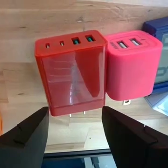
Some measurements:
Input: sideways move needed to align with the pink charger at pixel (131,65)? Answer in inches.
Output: right: 1.3 in
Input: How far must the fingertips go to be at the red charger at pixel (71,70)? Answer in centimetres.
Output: 3.2 cm
